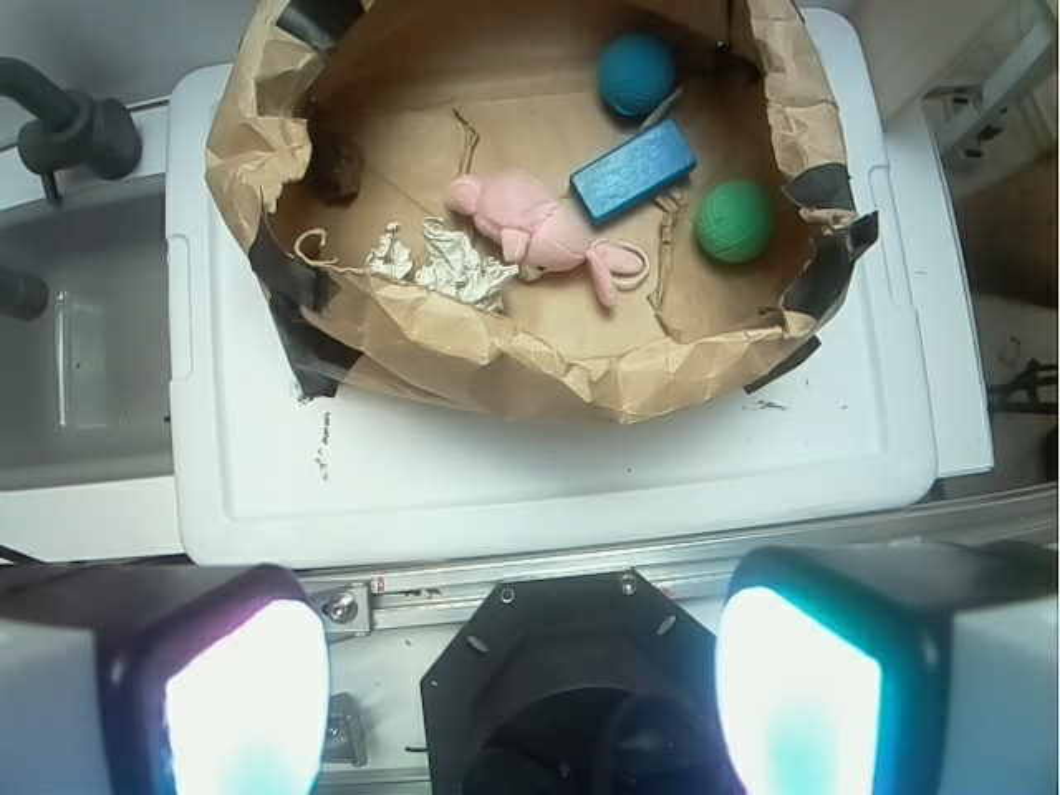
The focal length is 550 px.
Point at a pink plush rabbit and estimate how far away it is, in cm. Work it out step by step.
Position in the image: (527, 224)
Endpoints: (461, 176), (616, 292)
Size in the image = sqrt((616 - 461)^2 + (292 - 176)^2) = 194 px
Physical size ≈ 10.8 cm
Depth = focal length * physical size / size in the image = 550 * 10.8 / 194 = 30.6 cm
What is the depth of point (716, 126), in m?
0.302
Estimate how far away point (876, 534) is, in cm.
31.5
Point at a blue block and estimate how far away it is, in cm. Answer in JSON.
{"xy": [633, 171], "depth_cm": 29.4}
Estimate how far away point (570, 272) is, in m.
0.307
